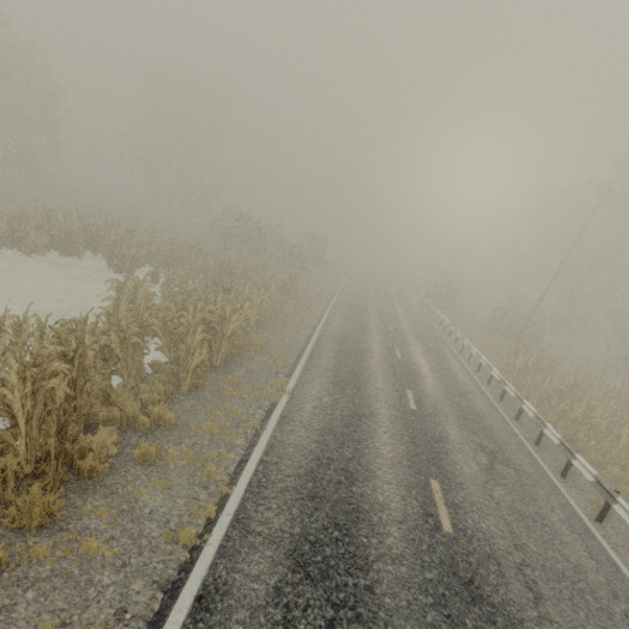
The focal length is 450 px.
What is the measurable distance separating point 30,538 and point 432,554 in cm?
579

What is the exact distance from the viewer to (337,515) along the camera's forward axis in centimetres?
725

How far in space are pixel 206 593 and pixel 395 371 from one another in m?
12.7

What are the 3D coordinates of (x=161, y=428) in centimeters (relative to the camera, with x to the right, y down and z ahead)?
(-307, 228, 859)

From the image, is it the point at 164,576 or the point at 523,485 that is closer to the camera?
the point at 164,576

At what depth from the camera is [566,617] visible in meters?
6.61

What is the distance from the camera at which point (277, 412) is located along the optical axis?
10.6 metres

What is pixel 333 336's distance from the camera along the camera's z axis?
19849mm

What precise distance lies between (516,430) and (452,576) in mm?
9417

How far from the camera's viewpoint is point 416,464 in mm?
9929

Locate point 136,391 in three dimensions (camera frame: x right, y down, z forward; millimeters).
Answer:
(-4010, 1744, 9669)

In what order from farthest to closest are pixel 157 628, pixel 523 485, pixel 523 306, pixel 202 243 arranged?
pixel 523 306 → pixel 202 243 → pixel 523 485 → pixel 157 628

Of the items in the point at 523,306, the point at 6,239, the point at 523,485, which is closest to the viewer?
the point at 523,485

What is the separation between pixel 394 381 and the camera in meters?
15.7

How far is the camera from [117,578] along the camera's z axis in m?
4.99

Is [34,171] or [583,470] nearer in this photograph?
[583,470]

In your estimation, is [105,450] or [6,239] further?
[6,239]

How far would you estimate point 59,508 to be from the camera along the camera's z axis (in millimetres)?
5752

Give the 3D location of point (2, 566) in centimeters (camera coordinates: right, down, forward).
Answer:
(-356, 287, 462)

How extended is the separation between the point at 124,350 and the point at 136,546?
5.32m
